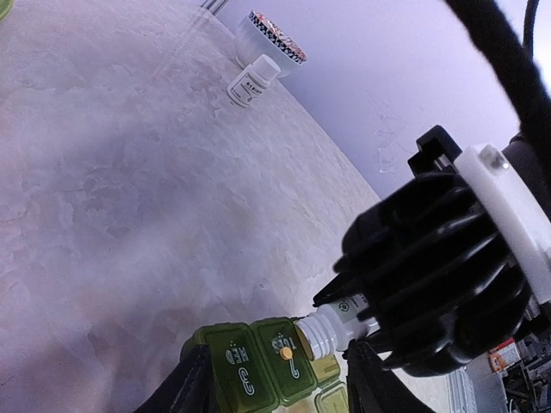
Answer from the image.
How far must you still advance to be level with the white bottle located at (253,81), in millimeters? 277
lateral offset of the white bottle located at (253,81) from the gripper fingers, in millimeters? left by 25
Camera frame question: should the TCP go up or down to point at the white bottle located at (253,81)? up
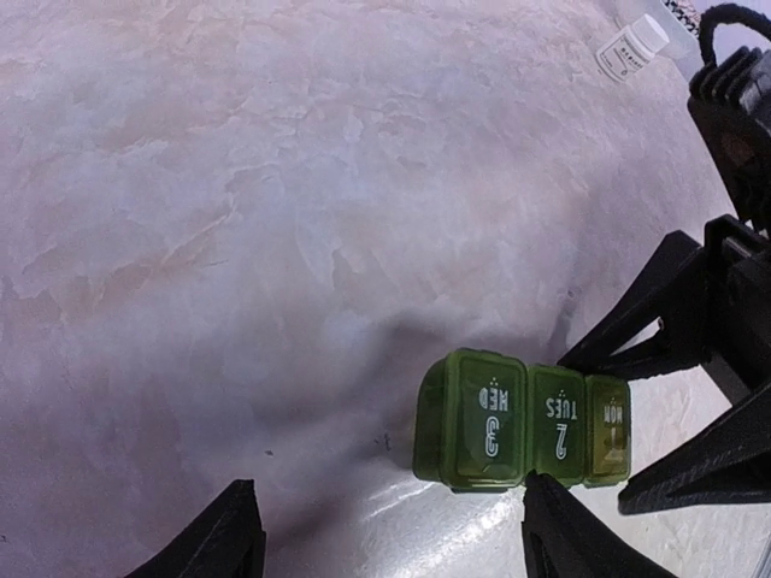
How far must you still advance to be level with the white bottle, in millimeters? 241
lateral offset of the white bottle from the gripper fingers, in millimeters? right by 187
Camera frame question: should the TCP go up or down to point at the white bottle? up
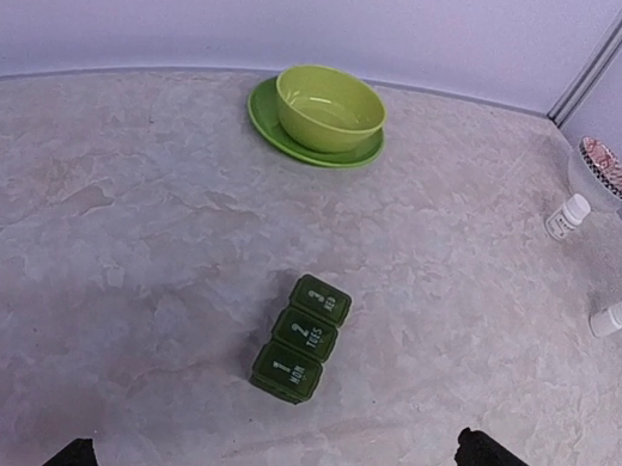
How far must you still advance to be level with the matching plate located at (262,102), in millimeters? 383
lateral offset of the matching plate from the gripper fingers, in millimeters? left by 10
Camera frame question: should the TCP go up or down to point at the lime green bowl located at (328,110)? up
